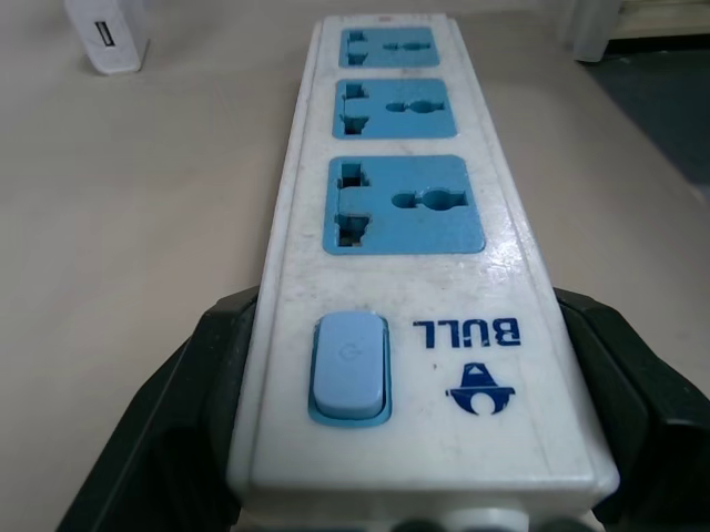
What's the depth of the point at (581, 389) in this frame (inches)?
2.7 inches
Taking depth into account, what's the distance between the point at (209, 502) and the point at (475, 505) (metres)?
0.038 metres
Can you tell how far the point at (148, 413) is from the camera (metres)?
0.060 metres
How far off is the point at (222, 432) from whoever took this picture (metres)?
0.063 metres
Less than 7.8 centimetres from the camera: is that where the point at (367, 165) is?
No
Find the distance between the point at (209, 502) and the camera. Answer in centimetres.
6.3 centimetres
